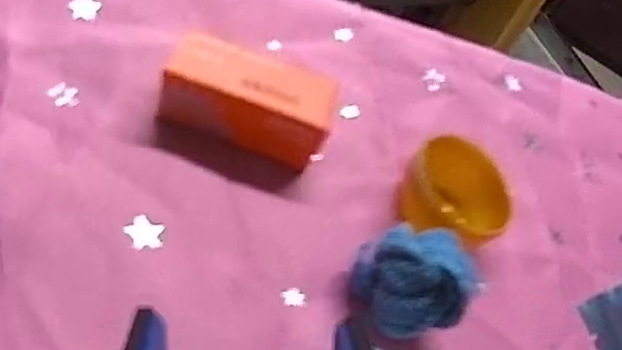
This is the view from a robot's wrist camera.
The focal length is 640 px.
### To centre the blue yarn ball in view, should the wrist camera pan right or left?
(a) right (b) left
a

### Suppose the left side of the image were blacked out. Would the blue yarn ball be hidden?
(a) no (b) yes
a

